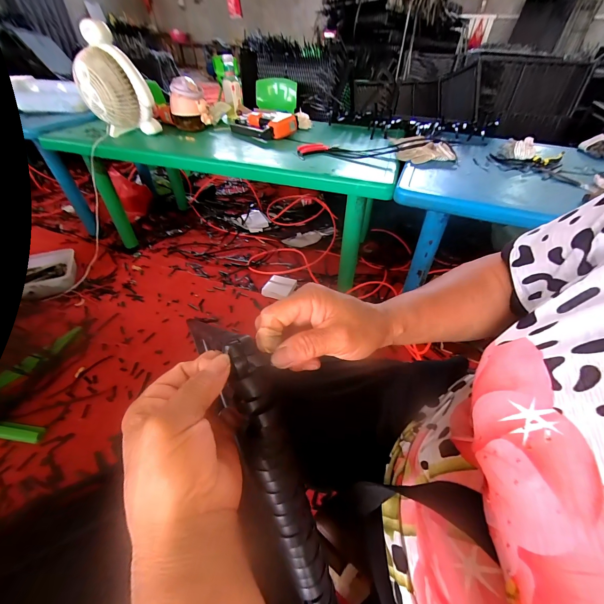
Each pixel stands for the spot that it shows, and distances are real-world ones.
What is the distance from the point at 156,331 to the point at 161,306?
118 millimetres

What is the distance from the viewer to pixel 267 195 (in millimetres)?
1750

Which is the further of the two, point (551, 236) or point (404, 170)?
point (404, 170)

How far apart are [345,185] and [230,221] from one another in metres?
0.937

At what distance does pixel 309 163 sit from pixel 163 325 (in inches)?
29.48

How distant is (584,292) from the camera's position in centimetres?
18.9

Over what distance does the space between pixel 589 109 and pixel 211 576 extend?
2821mm

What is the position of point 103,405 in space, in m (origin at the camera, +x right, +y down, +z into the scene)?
(-0.572, 0.298, 0.830)

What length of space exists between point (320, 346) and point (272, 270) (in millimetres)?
1045

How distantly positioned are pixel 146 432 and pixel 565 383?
0.767ft

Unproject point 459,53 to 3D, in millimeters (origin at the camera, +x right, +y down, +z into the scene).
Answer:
(1038, -1635, 1892)

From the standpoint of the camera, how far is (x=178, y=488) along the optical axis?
13.6 cm

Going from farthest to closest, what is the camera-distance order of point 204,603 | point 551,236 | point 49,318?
point 49,318 > point 551,236 > point 204,603

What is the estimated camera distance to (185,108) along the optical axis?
3.188 feet

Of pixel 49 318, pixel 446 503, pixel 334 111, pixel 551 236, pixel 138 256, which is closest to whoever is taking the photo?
pixel 446 503

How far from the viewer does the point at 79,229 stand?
4.833ft

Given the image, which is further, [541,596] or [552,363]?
[552,363]

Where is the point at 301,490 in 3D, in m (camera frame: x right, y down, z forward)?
(-0.001, 0.146, 0.222)

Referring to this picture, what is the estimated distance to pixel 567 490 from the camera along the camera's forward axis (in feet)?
0.478

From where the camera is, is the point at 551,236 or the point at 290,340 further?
the point at 551,236

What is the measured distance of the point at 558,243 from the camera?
23.5cm

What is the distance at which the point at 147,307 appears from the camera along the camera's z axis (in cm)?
110.7

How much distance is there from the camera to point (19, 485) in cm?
67.5
